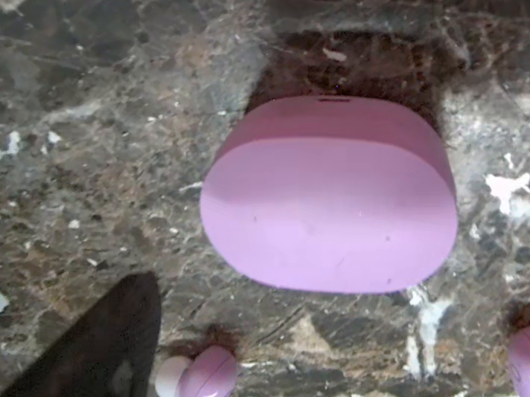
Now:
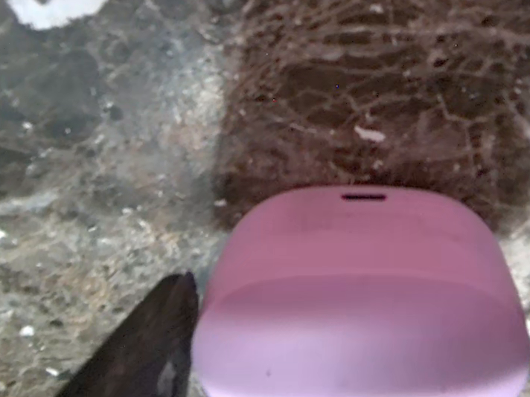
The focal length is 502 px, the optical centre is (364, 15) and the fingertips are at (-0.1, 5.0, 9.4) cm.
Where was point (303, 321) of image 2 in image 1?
[279, 176]
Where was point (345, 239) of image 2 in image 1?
[314, 120]
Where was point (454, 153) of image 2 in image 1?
[401, 71]
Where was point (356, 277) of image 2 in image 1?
[314, 144]
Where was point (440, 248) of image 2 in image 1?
[387, 129]
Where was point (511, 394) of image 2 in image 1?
[445, 251]
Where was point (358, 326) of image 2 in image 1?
[321, 184]
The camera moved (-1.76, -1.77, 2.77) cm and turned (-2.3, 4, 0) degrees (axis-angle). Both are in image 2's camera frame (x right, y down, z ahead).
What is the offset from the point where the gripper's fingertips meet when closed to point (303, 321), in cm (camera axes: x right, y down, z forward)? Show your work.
Same point in image 1: (279, 176)
Lens distortion: small
Without the rotation = (279, 176) rotated by (2.3, -4, 0) degrees = (244, 156)
Shift in y = 156 - 321 = -165 px
Pixels from centre = 156 - 15 = 141 px
Depth = (focal length · move down - pixels from centre · move ahead) / shift = (502 · (-1.77) - 141 · 2.77) / (-165) = (-888.54 - 390.57) / (-165) = -1279.11 / (-165) = 7.8 cm
Right of the camera ≈ -0.9 cm
Down from the camera ≈ 4.4 cm
Offset = (right, down, depth) - fingertips = (-0.9, 4.4, 7.8) - (-0.1, 5.0, 9.4) = (-0.8, -0.6, -1.6) cm
Is that point where the fingertips would close? maybe
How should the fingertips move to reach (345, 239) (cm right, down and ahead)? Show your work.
Same point in image 1: (314, 120)
Lens distortion: small
Without the rotation = (314, 120) rotated by (2.3, -4, 0) degrees = (279, 100)
Shift in y = 100 - 239 = -139 px
Pixels from centre = 100 - 15 = 85 px
Depth = (focal length · move down - pixels from centre · move ahead) / shift = (502 · (-1.77) - 85 · 2.77) / (-139) = (-888.54 - 235.45) / (-139) = -1123.99 / (-139) = 8.1 cm
Right of the camera ≈ -0.3 cm
Down from the camera ≈ 3.4 cm
Offset = (right, down, depth) - fingertips = (-0.3, 3.4, 8.1) - (-0.1, 5.0, 9.4) = (-0.2, -1.6, -1.3) cm
Is that point where the fingertips would close? no
